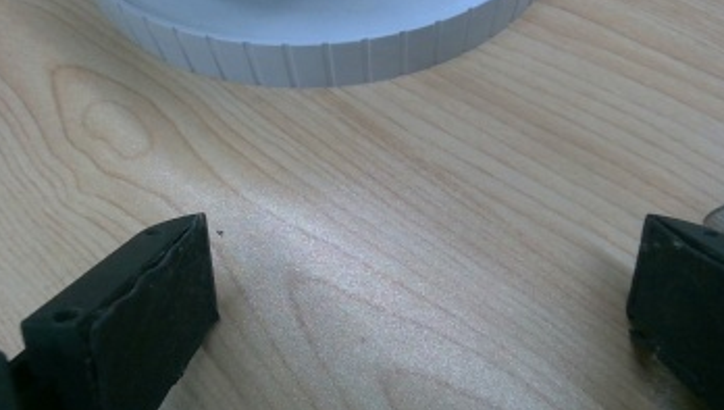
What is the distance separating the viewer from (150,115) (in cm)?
12.4

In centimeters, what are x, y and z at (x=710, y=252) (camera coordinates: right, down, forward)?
(5.1, 0.7, 6.4)

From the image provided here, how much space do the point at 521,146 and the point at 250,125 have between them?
0.07 meters

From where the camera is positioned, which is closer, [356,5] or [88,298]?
[88,298]

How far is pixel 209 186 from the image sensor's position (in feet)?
0.37

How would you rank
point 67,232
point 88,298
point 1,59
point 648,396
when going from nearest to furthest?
point 88,298 < point 648,396 < point 67,232 < point 1,59

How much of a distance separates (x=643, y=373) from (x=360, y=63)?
0.317 feet

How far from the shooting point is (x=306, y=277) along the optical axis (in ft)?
0.33

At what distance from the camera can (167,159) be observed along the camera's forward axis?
0.12 m

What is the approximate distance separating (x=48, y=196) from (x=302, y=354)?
0.07 m

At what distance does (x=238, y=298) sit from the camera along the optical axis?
0.10 m

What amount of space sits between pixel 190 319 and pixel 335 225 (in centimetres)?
4.0

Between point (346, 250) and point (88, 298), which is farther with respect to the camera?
point (346, 250)

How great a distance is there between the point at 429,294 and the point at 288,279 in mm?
31

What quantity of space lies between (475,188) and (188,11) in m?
0.09

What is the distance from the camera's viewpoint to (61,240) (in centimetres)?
10.8

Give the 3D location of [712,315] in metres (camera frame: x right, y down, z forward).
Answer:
(0.051, 0.016, 0.063)

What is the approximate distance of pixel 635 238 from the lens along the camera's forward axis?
0.10 meters

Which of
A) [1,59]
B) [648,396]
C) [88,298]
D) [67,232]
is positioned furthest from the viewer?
[1,59]

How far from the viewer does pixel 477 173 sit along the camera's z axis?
111 millimetres

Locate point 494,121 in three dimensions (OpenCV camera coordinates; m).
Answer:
(0.035, -0.022, 0.118)

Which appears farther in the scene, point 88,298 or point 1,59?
point 1,59

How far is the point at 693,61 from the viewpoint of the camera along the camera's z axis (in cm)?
12.5
